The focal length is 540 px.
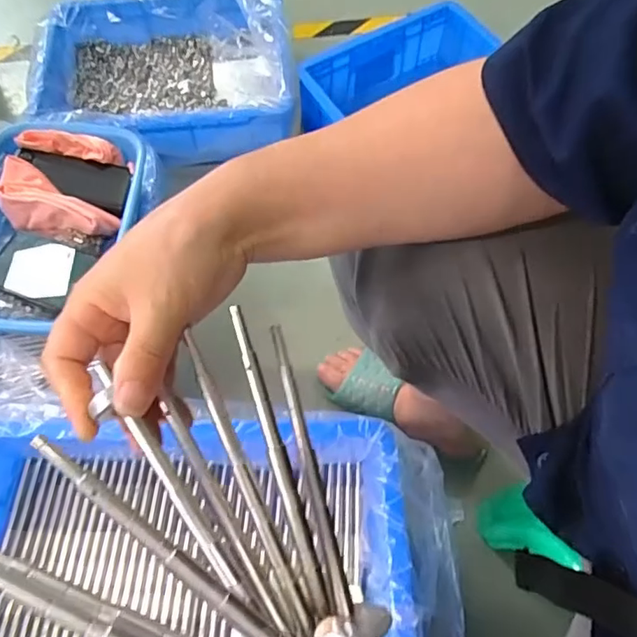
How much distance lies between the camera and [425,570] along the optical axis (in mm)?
463

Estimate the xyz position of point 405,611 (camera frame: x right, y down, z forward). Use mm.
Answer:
(67, 226, 432)

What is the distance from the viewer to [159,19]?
3.071 feet

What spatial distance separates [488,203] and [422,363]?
0.14 m

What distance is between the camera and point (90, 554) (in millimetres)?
524

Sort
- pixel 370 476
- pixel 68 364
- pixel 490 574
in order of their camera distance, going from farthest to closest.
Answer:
pixel 490 574 > pixel 370 476 > pixel 68 364

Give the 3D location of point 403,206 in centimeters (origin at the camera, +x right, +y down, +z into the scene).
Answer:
(4.6, -6.1, 29.3)

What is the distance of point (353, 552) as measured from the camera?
537 mm

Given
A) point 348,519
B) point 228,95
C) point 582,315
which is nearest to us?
point 582,315

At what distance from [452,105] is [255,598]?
253 mm

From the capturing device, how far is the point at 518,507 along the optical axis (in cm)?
60.9

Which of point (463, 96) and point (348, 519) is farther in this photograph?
point (348, 519)

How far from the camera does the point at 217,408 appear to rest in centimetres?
25.3

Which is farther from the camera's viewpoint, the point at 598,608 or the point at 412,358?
the point at 412,358

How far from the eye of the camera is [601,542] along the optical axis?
31.9 centimetres

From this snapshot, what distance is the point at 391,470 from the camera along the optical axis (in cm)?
47.3

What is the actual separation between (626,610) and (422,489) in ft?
0.71

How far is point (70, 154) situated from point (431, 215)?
56.1cm

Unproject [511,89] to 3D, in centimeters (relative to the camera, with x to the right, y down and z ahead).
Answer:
(9.7, -11.6, 27.3)

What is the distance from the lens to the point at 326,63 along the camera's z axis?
0.86 metres

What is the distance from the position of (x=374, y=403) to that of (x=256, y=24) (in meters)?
0.64

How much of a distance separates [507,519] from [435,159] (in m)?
0.48

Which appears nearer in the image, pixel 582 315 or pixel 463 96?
pixel 463 96
